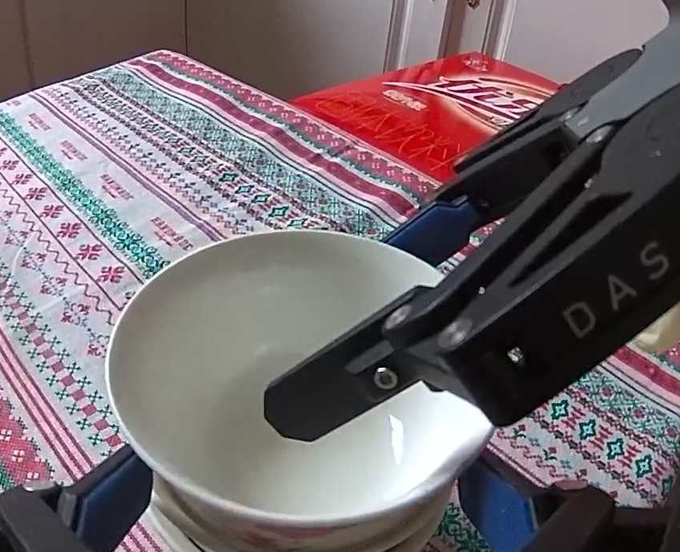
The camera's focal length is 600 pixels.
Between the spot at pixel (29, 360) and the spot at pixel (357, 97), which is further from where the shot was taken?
The spot at pixel (357, 97).
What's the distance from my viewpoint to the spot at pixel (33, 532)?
Around 7.7 centimetres.
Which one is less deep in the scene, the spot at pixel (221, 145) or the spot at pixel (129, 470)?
The spot at pixel (129, 470).
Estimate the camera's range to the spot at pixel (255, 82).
Around 117.0 centimetres.
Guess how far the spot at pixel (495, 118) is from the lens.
Around 56.5 centimetres.
